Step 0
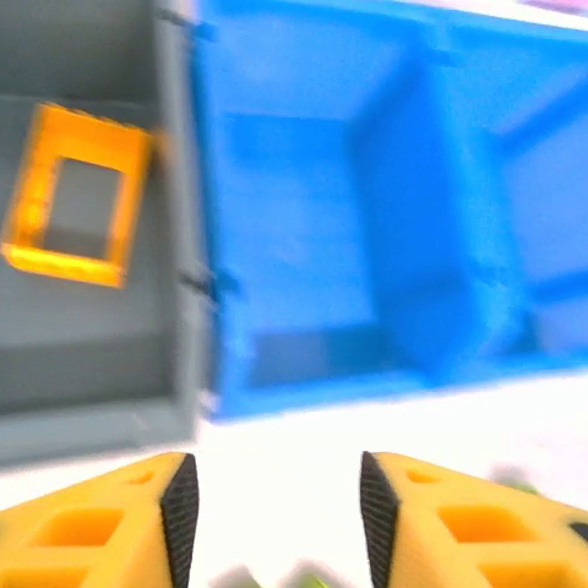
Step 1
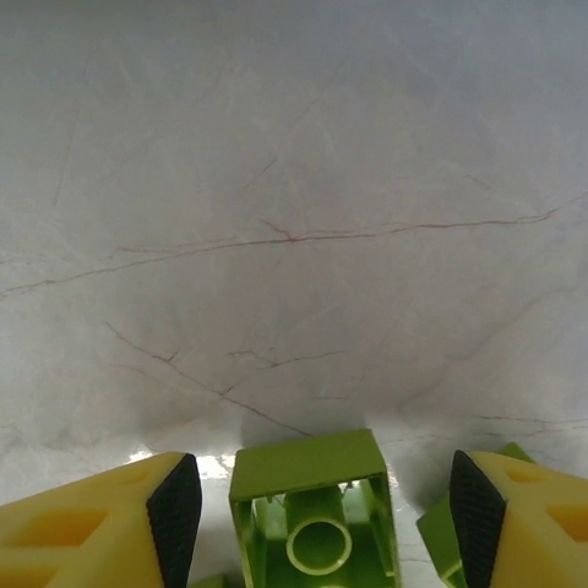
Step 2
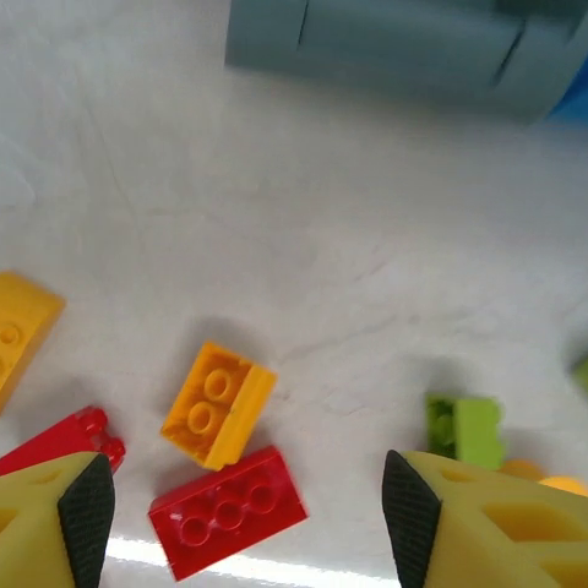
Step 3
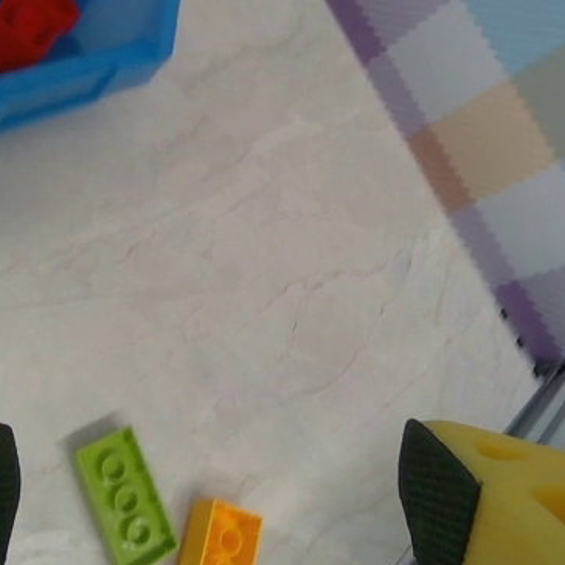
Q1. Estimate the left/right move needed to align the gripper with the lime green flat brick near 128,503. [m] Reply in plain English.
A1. The horizontal offset in the image from the tool tip to the lime green flat brick near 128,503 is 0.04 m left.

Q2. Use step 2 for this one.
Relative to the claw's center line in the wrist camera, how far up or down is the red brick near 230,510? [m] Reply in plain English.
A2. In tool coordinates, the vertical delta from the gripper's pointing axis to the red brick near 230,510 is 0.11 m down.

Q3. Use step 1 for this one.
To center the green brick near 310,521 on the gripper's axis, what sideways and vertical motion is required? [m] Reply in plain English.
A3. To point right at the green brick near 310,521, I need to shift 0.00 m left and 0.01 m down.

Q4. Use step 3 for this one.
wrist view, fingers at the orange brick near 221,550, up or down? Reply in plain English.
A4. As shown by the wrist cam, the gripper reaches the orange brick near 221,550 in aim by moving down.

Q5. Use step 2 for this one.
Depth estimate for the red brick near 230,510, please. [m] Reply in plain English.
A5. The range from the camera to the red brick near 230,510 is 0.21 m.

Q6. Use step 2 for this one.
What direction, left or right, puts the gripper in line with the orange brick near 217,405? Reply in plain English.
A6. Measured against the claw, the orange brick near 217,405 lies left.

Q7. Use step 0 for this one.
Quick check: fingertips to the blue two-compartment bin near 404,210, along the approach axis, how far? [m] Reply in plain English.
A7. Looking down the gripper's axis, the fingertips are behind the blue two-compartment bin near 404,210 by 0.25 m.

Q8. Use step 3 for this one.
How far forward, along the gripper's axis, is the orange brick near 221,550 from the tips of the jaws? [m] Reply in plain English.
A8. Depth-wise, along the approach, the orange brick near 221,550 lies in front of the fingers by 0.13 m.

